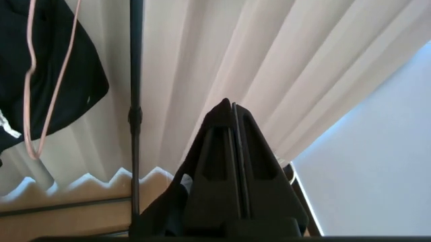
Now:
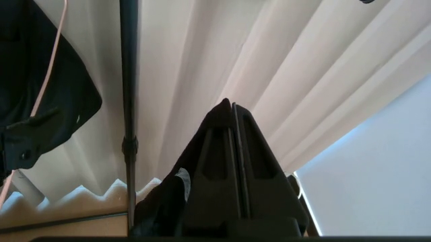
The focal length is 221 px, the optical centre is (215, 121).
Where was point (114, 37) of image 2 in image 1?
[121, 26]
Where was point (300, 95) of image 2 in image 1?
[290, 82]
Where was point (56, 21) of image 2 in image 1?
[74, 8]
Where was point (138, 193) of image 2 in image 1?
[141, 180]
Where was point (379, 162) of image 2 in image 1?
[367, 147]
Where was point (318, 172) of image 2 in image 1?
[313, 161]
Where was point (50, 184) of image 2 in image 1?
[59, 169]
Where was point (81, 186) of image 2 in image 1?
[88, 174]
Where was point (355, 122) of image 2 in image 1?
[344, 110]
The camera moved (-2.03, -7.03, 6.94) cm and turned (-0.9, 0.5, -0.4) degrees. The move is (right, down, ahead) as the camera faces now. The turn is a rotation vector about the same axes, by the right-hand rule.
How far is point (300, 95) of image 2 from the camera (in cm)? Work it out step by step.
In image 1: (290, 82)
Lens distortion: small
Corrected for the turn = (290, 82) rotated by (0.9, -0.5, 0.4) degrees = (288, 79)
Disparity in y = 79 - 95 = -16 px
Pixels from centre = 79 - 121 = -42 px
Depth = (focal length * move down - pixels from centre * move ahead) / disparity = (221 * (-7.03) - (-42) * 6.94) / (-16) = (-1553.63 - (-291.48)) / (-16) = -1262.15 / (-16) = 78.9 cm
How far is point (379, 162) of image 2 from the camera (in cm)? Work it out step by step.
In image 1: (367, 147)
Lens distortion: small
Corrected for the turn = (367, 147) rotated by (0.9, -0.5, 0.4) degrees = (364, 144)
Disparity in y = 144 - 162 = -18 px
Pixels from centre = 144 - 121 = 23 px
Depth = (focal length * move down - pixels from centre * move ahead) / disparity = (221 * (-7.03) - 23 * 6.94) / (-18) = (-1553.63 - 159.62) / (-18) = -1713.25 / (-18) = 95.2 cm
